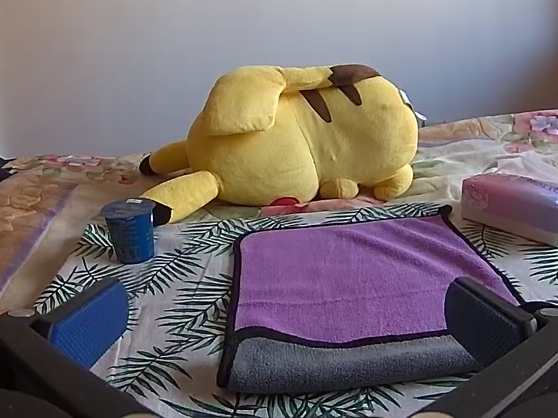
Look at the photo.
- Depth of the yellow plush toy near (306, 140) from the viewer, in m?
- 0.785 meters from the camera.
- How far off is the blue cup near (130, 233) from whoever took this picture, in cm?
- 56.0 centimeters.
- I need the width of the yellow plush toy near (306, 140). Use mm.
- The yellow plush toy near (306, 140): about 218 millimeters.
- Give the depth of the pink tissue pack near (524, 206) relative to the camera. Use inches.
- It's 22.3 inches away.
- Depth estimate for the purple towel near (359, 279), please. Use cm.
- About 50.8 centimeters from the camera.
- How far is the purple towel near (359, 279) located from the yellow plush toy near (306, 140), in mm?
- Best guess: 324 millimeters.
